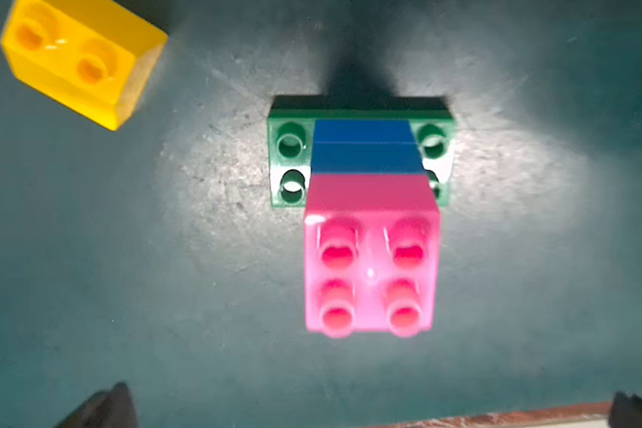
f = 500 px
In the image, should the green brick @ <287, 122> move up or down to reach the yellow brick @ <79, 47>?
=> up
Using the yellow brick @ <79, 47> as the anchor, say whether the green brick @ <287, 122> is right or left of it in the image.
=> right
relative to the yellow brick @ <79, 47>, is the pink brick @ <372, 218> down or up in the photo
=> down
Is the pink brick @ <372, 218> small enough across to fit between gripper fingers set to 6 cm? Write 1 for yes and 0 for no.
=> 1
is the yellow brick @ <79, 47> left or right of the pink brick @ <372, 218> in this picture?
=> left
